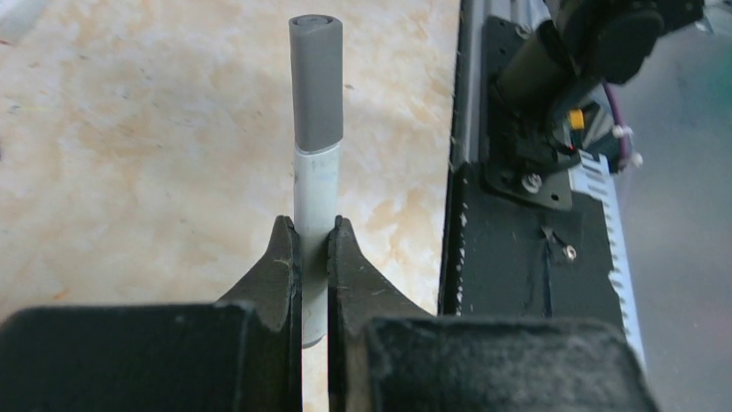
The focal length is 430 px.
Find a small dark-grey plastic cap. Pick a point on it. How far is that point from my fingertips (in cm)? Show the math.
Where the fingertips would meet: at (317, 229), depth ≈ 14.9 cm
Small dark-grey plastic cap: at (315, 29), depth ≈ 9.0 cm
Ahead = object depth − fingertip depth = 9.0 − 14.9 = -5.9 cm
Right of the fingertips ≈ -0.1 cm
Down from the fingertips ≈ -5.0 cm
Total distance = √(ahead² + right² + down²) = √((-5.9)² + (-0.1)² + (-5.0)²) = 7.7 cm
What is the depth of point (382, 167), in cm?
29.5
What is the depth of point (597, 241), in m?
0.303
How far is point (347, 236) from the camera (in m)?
0.122
